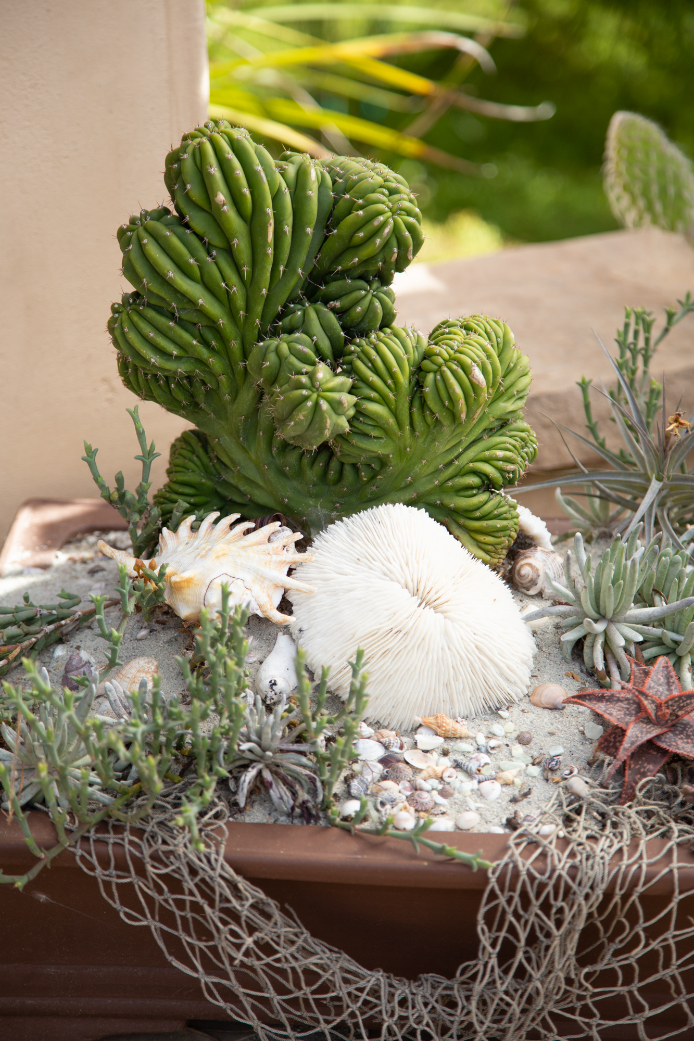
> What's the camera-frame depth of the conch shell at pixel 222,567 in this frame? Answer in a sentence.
Looking through the camera, the conch shell at pixel 222,567 is about 65.7 centimetres away.
